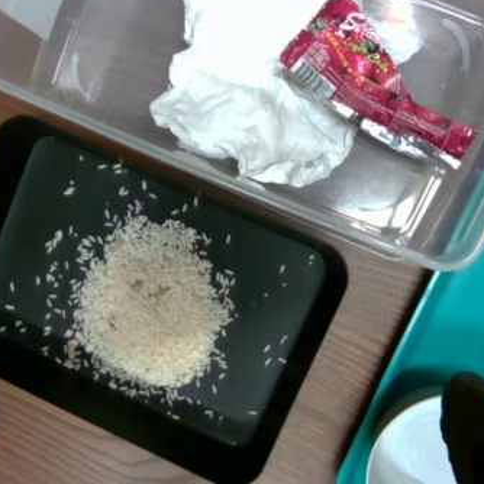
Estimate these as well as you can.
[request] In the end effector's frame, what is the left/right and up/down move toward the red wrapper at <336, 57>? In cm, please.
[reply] 7.7 to the right / 3.5 up
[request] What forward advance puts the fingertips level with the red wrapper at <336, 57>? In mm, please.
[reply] 260
